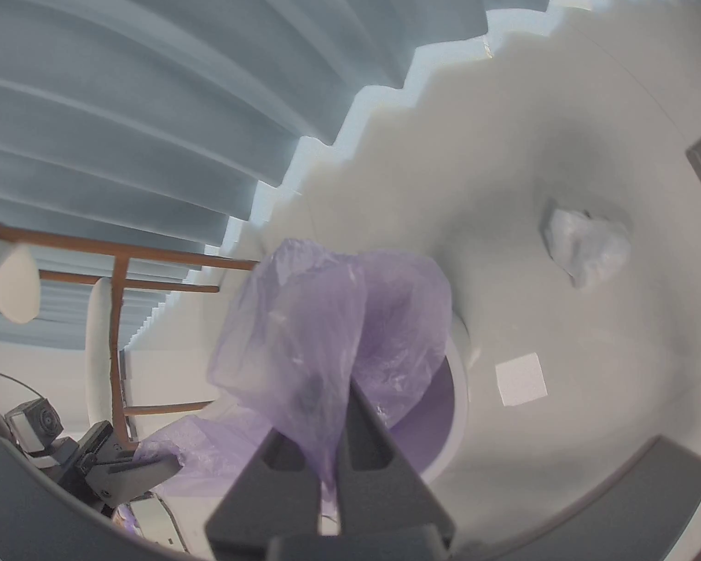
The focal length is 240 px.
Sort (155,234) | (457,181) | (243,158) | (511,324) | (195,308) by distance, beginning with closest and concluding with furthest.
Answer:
(511,324)
(457,181)
(243,158)
(155,234)
(195,308)

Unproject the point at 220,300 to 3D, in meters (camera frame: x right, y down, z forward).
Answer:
(-0.464, 0.077, 0.781)

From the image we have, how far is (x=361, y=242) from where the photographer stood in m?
0.48

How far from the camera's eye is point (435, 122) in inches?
15.50

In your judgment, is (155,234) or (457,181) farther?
(155,234)

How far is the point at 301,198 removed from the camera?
58.5 cm

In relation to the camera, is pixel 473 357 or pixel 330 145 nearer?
pixel 473 357

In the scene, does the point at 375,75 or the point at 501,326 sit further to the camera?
the point at 375,75

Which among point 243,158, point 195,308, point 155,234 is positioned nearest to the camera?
point 243,158

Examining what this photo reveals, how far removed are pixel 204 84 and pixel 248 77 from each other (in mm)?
126

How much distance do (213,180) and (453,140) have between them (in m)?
0.58

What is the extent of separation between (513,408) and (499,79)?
569mm

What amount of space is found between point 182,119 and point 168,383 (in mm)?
1287

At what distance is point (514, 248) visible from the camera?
322mm

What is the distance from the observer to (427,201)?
15.91 inches

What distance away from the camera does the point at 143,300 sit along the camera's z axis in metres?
1.07

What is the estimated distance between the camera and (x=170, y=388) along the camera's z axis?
3.294 feet

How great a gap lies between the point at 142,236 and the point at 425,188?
0.84 metres

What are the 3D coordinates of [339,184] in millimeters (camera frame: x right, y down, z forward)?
(-24, -221, 519)

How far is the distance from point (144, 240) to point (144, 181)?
296mm

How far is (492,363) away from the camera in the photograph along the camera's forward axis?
1.087ft

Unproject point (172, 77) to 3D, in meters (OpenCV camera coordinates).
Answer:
(-0.321, -0.364, 0.268)

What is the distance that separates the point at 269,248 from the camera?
64.8cm
